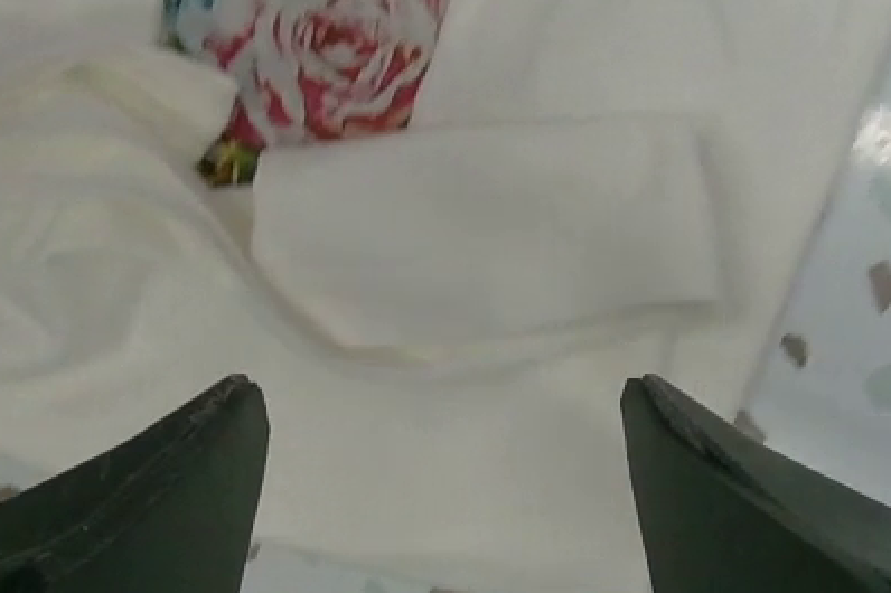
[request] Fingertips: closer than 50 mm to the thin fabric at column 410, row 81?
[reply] No.
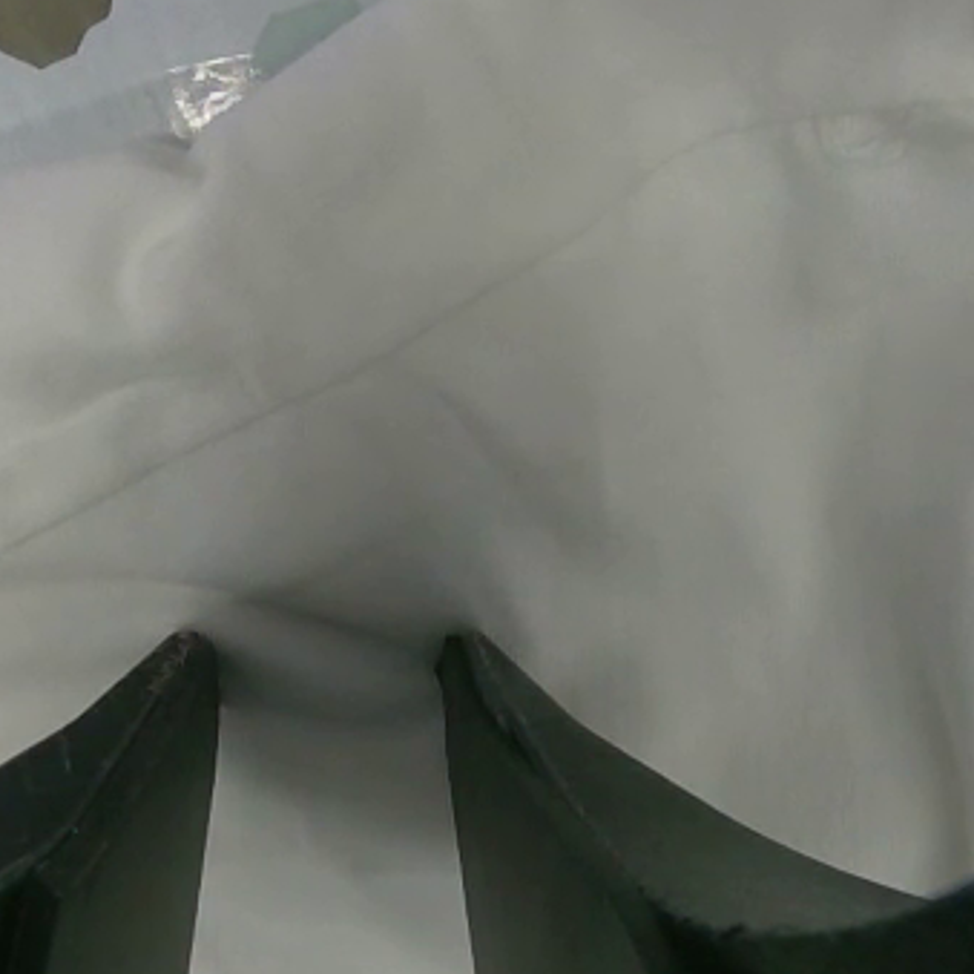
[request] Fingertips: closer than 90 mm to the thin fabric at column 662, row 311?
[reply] Yes.
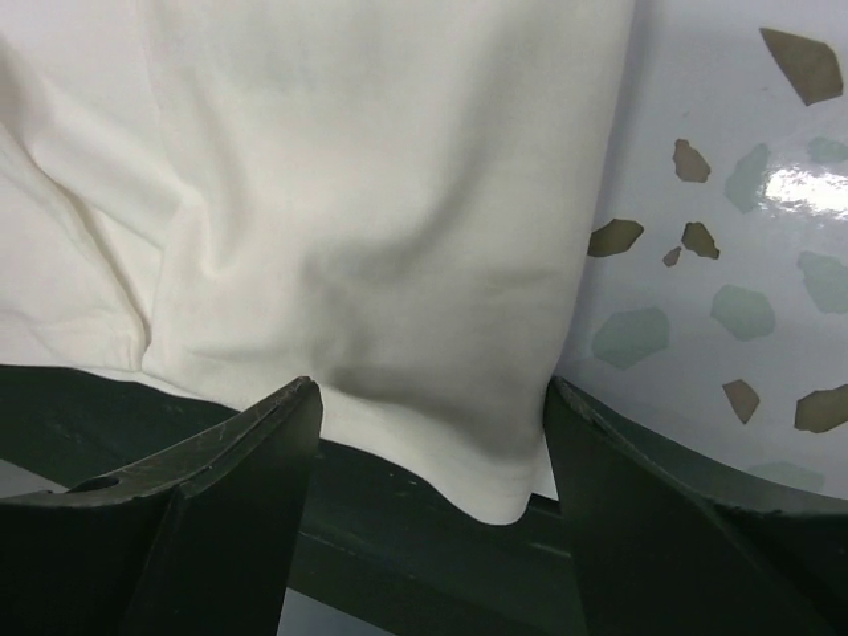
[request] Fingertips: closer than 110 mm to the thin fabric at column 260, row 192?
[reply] Yes.
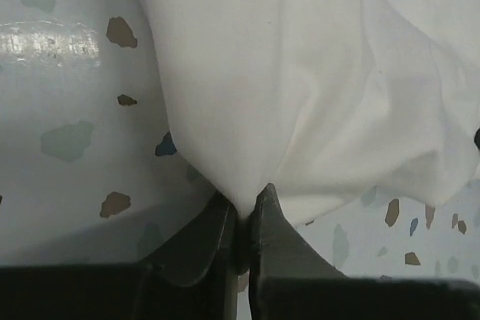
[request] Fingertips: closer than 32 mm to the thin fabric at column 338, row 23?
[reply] No.
